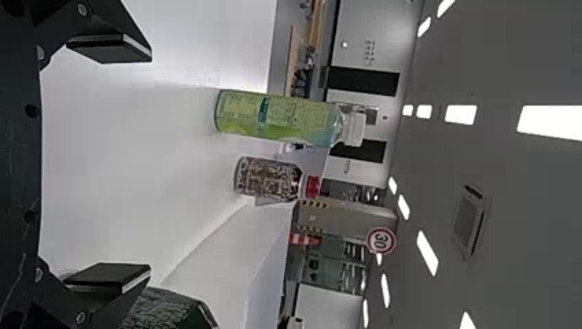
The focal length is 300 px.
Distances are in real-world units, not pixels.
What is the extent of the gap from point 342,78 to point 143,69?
11033 mm

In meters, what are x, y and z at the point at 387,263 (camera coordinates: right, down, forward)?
(2.628, 2.747, 8.070)

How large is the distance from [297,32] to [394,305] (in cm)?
597.3

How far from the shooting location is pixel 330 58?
10653mm

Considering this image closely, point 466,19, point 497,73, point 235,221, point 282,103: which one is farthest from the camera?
point 466,19

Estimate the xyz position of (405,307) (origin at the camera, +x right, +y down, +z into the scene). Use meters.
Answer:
(2.269, 2.876, 5.859)

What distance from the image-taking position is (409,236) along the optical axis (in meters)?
6.628

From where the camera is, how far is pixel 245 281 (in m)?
0.323

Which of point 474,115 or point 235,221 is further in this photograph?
point 474,115

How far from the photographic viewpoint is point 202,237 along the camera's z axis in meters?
0.397

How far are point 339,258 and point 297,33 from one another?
9810 millimetres

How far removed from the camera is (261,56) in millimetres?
522

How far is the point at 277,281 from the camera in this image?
22.87 inches

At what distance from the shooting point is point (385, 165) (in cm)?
1082.7

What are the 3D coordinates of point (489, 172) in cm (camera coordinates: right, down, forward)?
(240.4, 10.5, 357.8)

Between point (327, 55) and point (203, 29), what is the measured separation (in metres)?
11.061

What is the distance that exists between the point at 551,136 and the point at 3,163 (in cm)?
343.6

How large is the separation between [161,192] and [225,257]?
13.1 cm

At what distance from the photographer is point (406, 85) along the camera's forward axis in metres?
10.195

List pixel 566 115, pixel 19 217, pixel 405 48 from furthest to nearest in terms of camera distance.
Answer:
1. pixel 405 48
2. pixel 566 115
3. pixel 19 217

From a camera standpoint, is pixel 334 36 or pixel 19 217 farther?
pixel 334 36

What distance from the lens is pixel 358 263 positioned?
11.857 m
